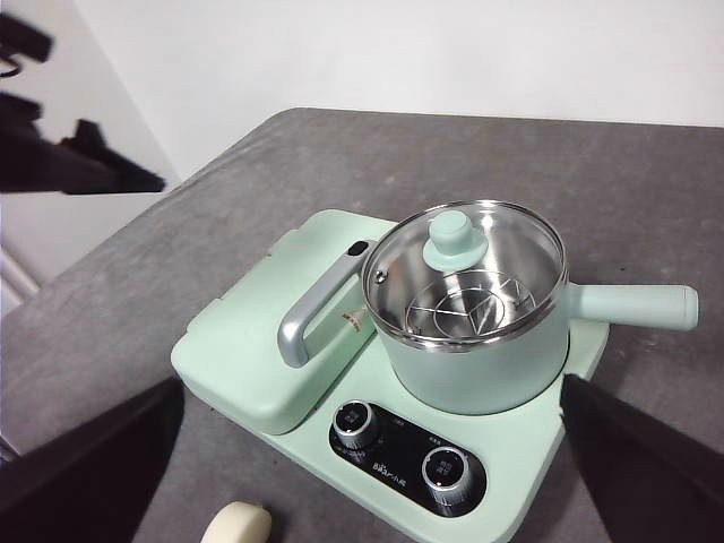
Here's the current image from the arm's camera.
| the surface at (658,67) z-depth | 660 mm |
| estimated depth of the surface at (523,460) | 361 mm |
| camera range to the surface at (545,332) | 357 mm |
